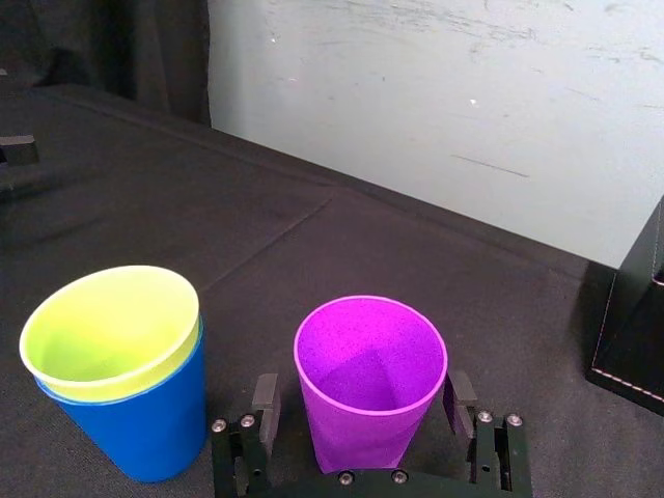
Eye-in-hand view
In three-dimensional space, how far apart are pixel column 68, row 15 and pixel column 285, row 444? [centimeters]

Looks like 75 cm.

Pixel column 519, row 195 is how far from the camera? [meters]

About 0.64 m from the camera.

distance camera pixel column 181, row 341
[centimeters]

Roughly 15 cm.

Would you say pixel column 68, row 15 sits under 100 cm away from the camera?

yes

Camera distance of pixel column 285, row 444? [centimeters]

The depth is 22 cm.

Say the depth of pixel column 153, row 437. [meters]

Close to 0.17 m.

